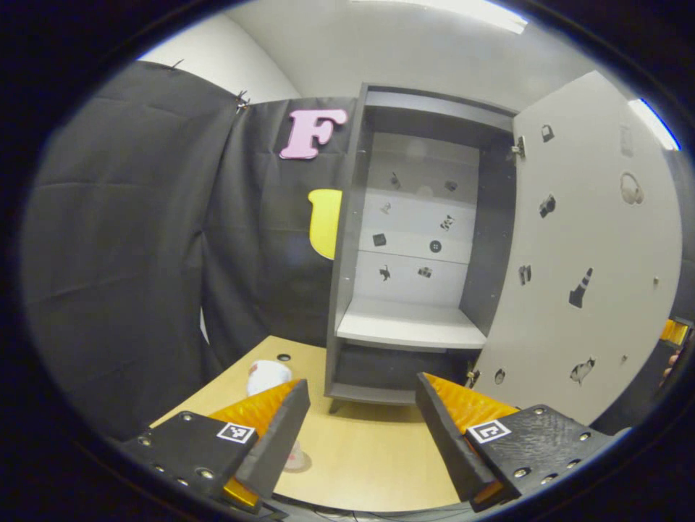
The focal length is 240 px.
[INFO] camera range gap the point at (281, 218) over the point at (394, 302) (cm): 22.4
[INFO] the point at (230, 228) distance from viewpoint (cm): 93.2
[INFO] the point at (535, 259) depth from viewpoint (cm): 30.1
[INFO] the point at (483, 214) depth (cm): 58.1
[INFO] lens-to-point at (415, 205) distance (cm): 68.8
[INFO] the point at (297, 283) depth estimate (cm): 95.8
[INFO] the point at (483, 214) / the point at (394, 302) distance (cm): 42.1
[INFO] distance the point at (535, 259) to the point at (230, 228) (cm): 106.7
